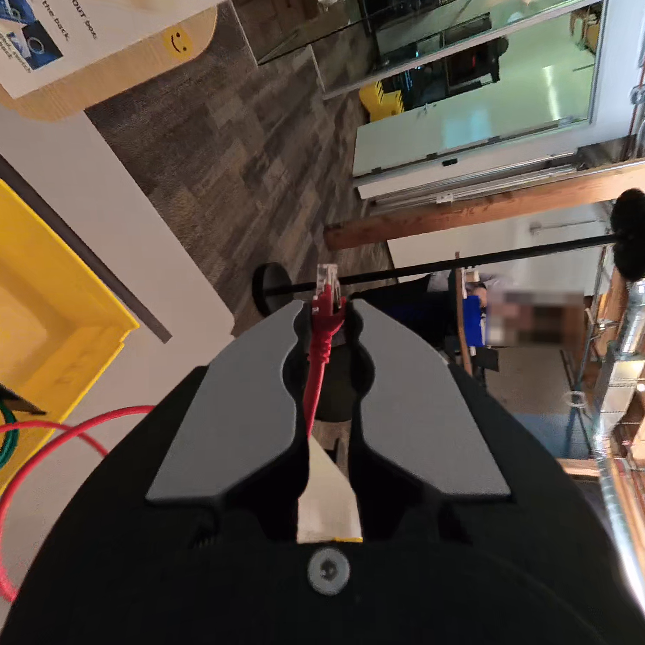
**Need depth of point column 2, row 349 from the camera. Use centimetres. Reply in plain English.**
Point column 2, row 349 lies at roughly 43.5 centimetres from the camera.

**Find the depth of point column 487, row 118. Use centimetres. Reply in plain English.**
The estimated depth of point column 487, row 118 from the camera is 379.2 centimetres.

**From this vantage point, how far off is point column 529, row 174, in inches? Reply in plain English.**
The distance between the lens and point column 529, row 174 is 160.0 inches.

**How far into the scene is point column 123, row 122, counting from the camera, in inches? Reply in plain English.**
The range from the camera to point column 123, row 122 is 56.9 inches.

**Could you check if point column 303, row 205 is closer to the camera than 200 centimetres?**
no

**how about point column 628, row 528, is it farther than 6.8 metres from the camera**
no

